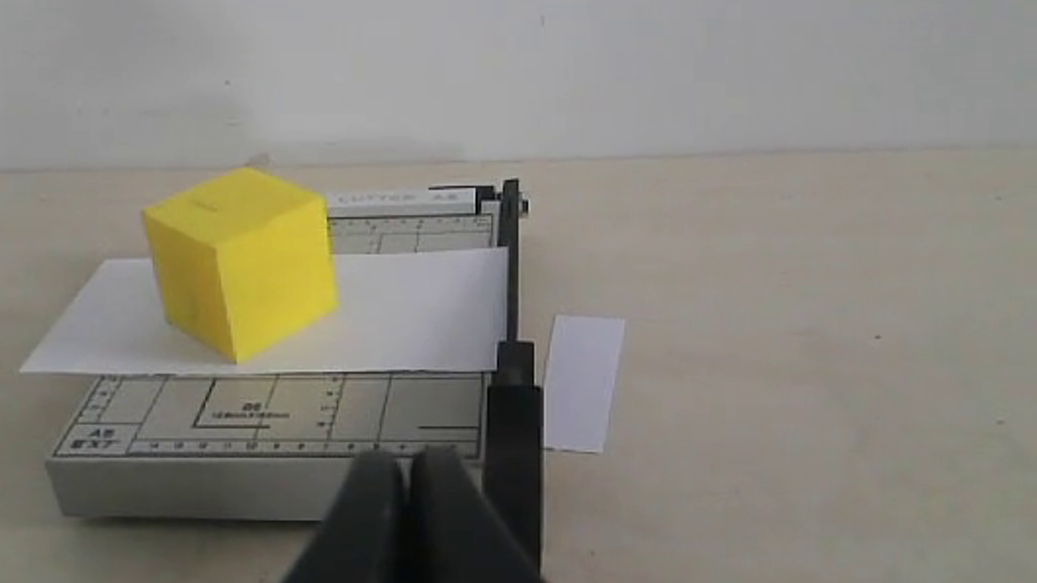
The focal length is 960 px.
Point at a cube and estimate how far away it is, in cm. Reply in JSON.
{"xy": [241, 241], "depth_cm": 41.0}
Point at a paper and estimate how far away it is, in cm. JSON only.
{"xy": [415, 310], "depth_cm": 45.8}
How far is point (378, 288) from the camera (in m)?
0.480
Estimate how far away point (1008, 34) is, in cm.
60.0
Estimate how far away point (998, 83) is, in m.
0.615
